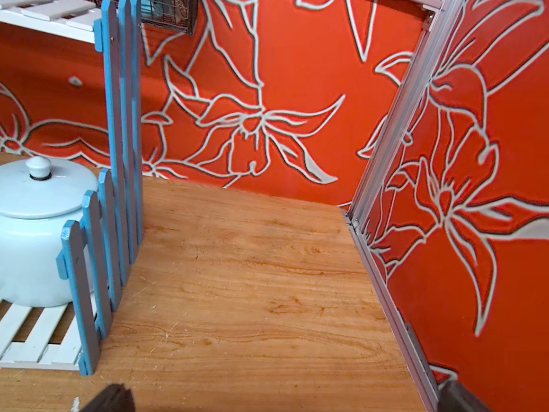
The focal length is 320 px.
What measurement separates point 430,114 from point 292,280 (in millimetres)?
358

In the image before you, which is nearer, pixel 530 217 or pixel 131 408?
pixel 131 408

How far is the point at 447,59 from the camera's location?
524 millimetres

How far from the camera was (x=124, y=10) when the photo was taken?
296 mm

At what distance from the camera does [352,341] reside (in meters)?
0.423

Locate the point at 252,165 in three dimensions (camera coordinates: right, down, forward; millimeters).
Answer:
(-45, -78, 663)

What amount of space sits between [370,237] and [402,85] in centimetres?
29.1

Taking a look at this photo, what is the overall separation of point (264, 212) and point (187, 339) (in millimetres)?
294

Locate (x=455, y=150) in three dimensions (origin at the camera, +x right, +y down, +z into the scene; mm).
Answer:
(275, -78, 478)

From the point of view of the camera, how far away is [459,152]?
18.46 inches

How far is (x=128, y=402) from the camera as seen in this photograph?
0.306 ft

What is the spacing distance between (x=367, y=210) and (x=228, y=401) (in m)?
0.498

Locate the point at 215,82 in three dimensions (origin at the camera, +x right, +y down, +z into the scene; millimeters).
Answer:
(-105, -204, 576)

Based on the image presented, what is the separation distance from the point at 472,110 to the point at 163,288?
0.493 metres

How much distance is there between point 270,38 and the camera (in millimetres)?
546

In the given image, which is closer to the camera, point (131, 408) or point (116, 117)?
point (131, 408)

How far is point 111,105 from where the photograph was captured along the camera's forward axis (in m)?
0.287

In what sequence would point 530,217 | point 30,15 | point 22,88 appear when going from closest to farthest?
point 30,15
point 530,217
point 22,88

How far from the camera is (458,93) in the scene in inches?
19.25

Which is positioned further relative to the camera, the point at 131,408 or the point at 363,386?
the point at 363,386

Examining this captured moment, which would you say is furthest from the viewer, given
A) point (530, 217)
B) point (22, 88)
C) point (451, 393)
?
point (22, 88)

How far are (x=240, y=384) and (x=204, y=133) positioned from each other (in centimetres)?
43.1

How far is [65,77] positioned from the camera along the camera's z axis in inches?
22.00
